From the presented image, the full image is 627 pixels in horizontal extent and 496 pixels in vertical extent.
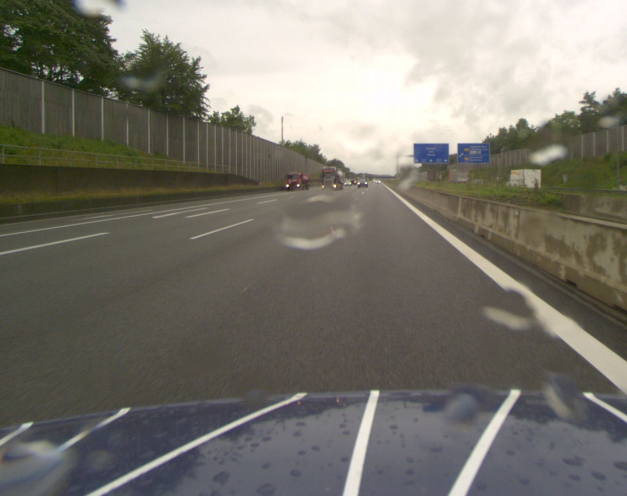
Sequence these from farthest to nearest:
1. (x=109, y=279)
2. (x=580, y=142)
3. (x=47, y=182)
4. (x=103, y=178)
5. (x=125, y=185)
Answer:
(x=580, y=142), (x=125, y=185), (x=103, y=178), (x=47, y=182), (x=109, y=279)

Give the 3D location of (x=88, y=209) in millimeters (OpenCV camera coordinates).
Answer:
(-13208, -2592, 27315)

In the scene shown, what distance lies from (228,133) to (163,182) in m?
22.7

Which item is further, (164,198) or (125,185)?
(164,198)

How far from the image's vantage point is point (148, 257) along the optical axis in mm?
10523

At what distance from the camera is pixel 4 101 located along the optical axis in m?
29.3

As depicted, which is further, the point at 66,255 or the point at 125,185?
the point at 125,185

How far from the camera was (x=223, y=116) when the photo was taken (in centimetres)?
6692

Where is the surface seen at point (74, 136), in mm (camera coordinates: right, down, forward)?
(-18250, -8912, 34670)

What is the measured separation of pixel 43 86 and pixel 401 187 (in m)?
34.6

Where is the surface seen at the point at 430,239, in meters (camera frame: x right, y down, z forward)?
(3.13, -0.22, 10.73)

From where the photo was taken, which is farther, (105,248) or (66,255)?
(105,248)

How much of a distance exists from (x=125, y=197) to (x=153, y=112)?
55.5 feet

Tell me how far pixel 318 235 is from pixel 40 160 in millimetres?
22691

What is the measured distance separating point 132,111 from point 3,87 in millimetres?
12695

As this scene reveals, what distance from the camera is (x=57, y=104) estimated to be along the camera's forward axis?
33.5m

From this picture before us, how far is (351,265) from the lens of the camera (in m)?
8.18

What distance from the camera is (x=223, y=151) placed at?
190ft

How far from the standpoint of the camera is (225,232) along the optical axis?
14.8m

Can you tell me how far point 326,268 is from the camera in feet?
26.9

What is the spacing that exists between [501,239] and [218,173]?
148ft

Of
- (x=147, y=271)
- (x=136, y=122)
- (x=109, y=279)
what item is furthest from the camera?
(x=136, y=122)

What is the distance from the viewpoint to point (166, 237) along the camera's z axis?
1425 centimetres
